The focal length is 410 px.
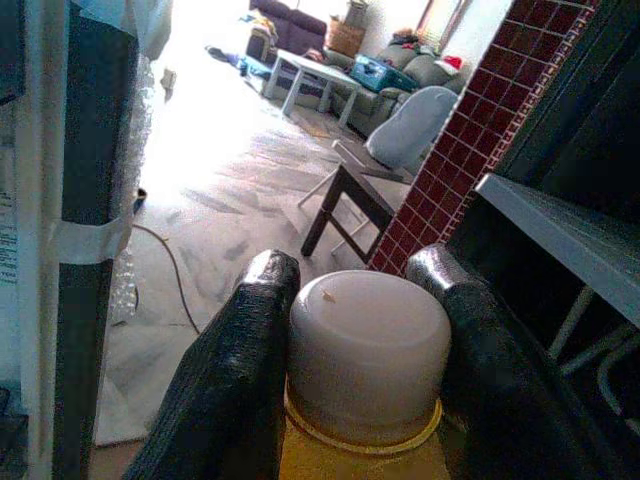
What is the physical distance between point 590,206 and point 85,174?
1.002 meters

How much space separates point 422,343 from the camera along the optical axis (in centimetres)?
6.5

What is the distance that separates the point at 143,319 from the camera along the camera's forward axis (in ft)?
3.345

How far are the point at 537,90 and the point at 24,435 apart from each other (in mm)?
798

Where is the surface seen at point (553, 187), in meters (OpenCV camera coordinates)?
(0.477, -0.102, 0.820)

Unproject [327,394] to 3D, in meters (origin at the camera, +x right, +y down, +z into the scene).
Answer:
(0.001, 0.026, 0.067)

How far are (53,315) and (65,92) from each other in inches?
5.99

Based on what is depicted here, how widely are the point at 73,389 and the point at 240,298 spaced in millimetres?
308

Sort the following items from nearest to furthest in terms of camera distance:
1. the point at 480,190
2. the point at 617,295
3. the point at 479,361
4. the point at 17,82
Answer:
the point at 479,361 → the point at 17,82 → the point at 617,295 → the point at 480,190

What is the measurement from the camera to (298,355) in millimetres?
69

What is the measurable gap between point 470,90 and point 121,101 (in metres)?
0.737

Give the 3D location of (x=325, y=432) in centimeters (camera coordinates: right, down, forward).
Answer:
(0.1, 3.3, 6.9)

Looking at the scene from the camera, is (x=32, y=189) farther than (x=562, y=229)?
No

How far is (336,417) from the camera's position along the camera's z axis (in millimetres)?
67

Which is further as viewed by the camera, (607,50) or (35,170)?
(607,50)

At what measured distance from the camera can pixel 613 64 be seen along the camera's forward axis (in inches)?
26.93

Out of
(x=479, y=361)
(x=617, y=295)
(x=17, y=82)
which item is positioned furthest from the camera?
(x=617, y=295)

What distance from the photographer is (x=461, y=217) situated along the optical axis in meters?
0.811

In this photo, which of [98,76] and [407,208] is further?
[407,208]

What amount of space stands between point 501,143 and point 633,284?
31.7cm

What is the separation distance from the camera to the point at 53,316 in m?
0.269

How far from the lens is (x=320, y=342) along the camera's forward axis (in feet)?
0.216

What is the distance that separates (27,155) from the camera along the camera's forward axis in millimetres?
205
